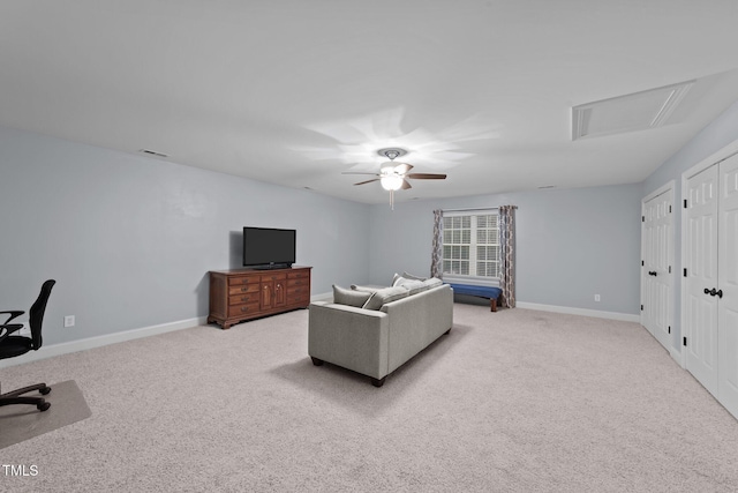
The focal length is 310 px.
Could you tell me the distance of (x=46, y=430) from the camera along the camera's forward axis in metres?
2.07

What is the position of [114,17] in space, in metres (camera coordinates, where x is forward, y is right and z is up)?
(1.50, -1.24, 1.11)

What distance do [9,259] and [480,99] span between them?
4.66 metres

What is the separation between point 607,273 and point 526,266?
128 centimetres

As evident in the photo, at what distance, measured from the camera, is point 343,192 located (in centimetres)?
641

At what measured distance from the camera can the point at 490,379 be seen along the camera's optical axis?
9.57 ft

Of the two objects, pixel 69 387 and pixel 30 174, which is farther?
pixel 30 174

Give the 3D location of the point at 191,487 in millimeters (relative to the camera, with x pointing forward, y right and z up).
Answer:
(1590, -917, -1248)

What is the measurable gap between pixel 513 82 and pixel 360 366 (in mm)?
2541

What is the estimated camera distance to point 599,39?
1.58 metres

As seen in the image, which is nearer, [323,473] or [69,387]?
[323,473]

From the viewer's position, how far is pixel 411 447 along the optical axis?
75.7 inches

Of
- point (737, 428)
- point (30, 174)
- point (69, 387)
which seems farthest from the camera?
point (30, 174)

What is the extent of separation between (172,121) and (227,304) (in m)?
2.62

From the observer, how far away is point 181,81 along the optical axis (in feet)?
6.82

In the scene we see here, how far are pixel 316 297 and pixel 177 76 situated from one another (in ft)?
17.0

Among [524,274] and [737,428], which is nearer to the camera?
[737,428]

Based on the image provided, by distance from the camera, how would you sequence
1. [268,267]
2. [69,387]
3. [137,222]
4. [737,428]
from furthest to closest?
[268,267] > [137,222] > [69,387] > [737,428]

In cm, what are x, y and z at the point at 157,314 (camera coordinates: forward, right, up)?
(420, -289, -93)

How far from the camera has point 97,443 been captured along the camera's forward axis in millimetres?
1925

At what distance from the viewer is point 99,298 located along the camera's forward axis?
3.67 m

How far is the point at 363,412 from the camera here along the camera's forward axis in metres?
2.33

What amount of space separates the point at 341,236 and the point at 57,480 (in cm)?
599
